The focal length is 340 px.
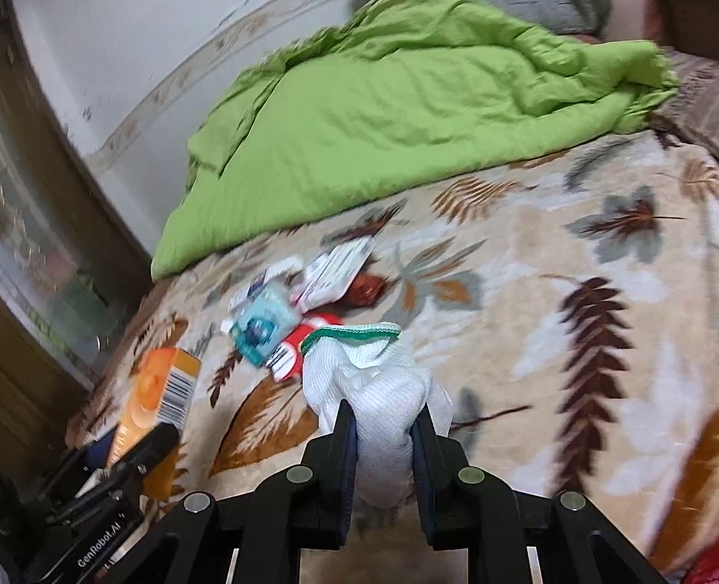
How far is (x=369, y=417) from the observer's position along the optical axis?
0.105 meters

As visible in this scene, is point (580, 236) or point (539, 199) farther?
point (539, 199)

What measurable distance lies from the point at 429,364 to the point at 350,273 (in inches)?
5.39

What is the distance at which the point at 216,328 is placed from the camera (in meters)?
0.451

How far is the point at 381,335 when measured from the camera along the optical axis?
0.148 metres

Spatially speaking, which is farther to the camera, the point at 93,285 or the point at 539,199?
the point at 93,285

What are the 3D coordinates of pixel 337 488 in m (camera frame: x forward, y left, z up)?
(0.071, 0.006, -0.047)

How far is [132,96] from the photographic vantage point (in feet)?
2.756

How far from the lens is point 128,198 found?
3.524 feet

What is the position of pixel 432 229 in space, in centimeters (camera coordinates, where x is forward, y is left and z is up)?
(41.9, -9.2, 8.0)

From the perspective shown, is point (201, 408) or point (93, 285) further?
point (93, 285)

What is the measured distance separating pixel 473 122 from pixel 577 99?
0.208m

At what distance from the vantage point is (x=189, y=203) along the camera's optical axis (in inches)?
28.86

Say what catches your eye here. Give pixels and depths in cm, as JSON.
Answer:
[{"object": "white glove", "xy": [380, 398], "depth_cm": 10.8}]

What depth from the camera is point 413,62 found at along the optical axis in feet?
1.932

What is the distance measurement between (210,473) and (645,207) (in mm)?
540

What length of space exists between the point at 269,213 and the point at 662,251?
0.631 m

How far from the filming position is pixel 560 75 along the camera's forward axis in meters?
0.450
